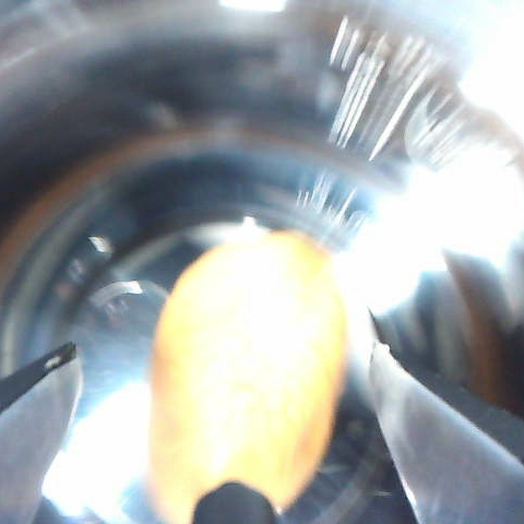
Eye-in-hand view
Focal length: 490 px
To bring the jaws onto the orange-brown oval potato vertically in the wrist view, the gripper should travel 9 millimeters up.
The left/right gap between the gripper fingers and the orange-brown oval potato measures 6 millimeters to the right.
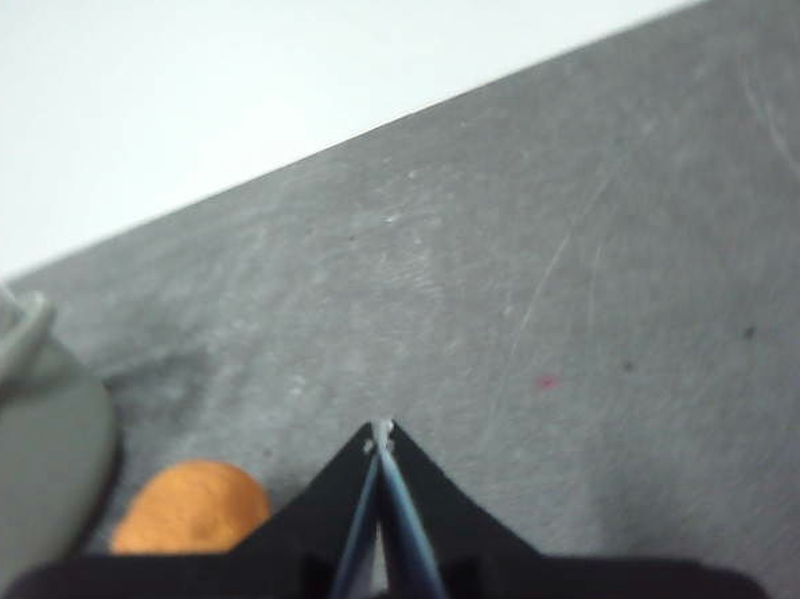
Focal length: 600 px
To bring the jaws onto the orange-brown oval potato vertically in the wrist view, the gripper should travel 86 millimeters down.
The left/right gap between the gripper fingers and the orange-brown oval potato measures 73 millimeters to the left.
